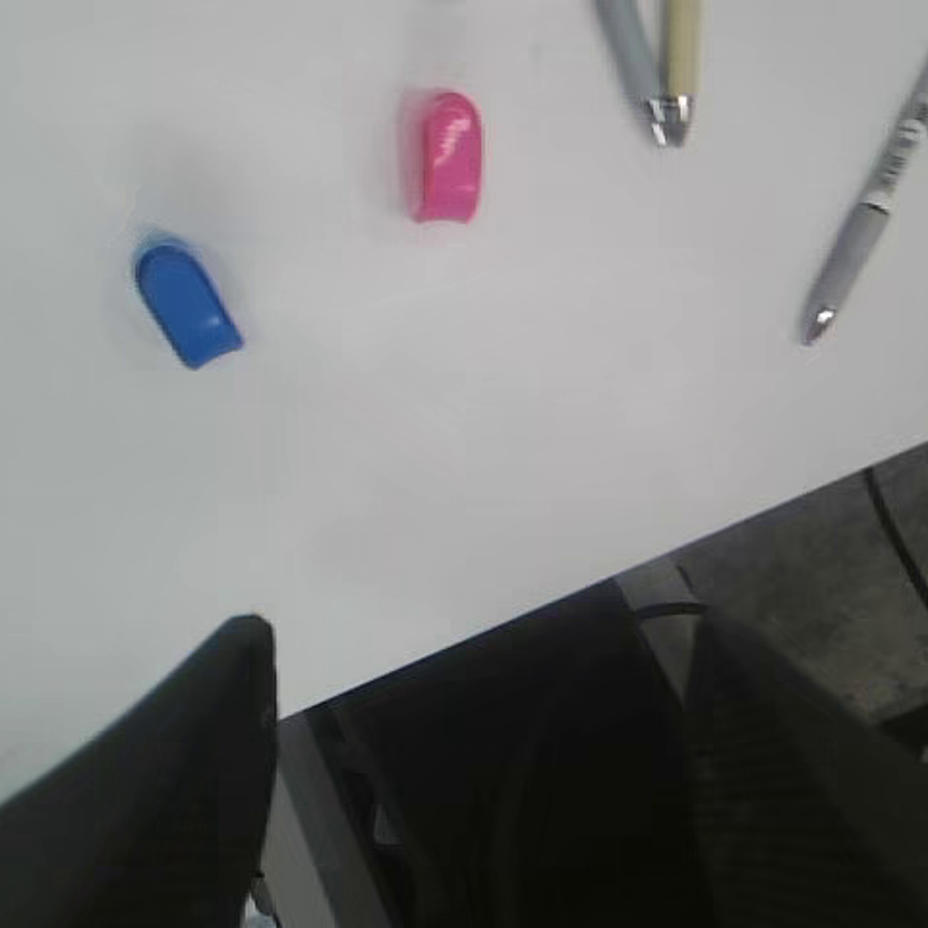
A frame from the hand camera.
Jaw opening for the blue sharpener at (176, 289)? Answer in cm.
1.7 cm
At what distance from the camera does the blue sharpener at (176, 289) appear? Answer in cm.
26.5 cm
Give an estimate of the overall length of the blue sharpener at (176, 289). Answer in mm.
35 mm
